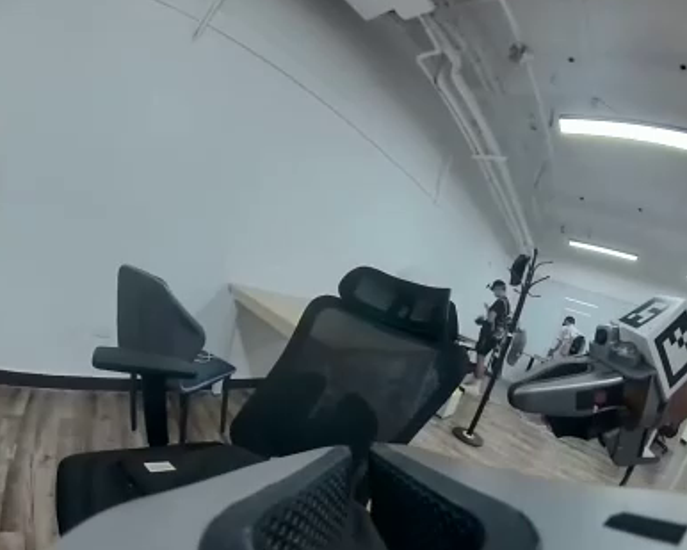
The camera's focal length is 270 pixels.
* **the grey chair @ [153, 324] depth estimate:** 0.82 m
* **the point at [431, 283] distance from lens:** 3.29 m
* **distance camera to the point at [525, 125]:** 2.99 m
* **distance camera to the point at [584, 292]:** 4.02 m
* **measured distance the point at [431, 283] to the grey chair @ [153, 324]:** 3.04 m
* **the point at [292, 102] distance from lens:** 1.66 m
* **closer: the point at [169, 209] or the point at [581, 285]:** the point at [169, 209]
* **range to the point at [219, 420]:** 1.35 m
